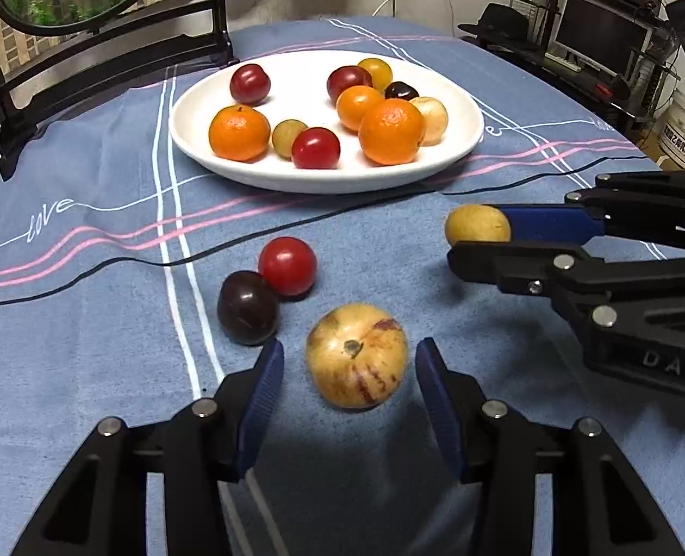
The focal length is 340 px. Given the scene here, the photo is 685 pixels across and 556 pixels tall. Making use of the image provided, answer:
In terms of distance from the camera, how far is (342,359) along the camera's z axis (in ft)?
0.382

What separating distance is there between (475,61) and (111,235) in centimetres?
49.7

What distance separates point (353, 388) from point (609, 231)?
0.129 metres

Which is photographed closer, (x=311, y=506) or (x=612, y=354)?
(x=612, y=354)

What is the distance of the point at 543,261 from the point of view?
99 millimetres

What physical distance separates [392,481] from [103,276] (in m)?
0.180

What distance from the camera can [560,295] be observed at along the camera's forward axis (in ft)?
0.278

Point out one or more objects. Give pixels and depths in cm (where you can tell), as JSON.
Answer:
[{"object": "small yellow fruit", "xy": [476, 224], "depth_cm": 12.4}, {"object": "white plate", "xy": [196, 142]}, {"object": "red plum", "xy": [288, 264], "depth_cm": 14.7}, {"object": "dark plum", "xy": [246, 316], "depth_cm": 13.3}, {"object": "streaked yellow fruit", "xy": [356, 362], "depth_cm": 11.5}, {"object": "black stand", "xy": [117, 72], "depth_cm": 30.5}]

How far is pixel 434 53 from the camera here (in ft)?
1.266

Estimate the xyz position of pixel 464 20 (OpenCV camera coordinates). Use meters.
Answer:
(0.508, -1.064, 1.018)

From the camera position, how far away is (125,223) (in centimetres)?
19.1

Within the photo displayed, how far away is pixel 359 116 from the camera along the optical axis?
0.222 metres

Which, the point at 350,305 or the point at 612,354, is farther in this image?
the point at 350,305

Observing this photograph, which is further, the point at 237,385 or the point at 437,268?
the point at 437,268

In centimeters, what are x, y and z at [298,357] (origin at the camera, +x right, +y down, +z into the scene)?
(-2.0, 3.5, 14.5)

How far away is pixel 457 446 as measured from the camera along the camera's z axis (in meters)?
0.070

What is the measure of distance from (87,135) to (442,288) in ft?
1.246

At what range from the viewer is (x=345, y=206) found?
19.6cm
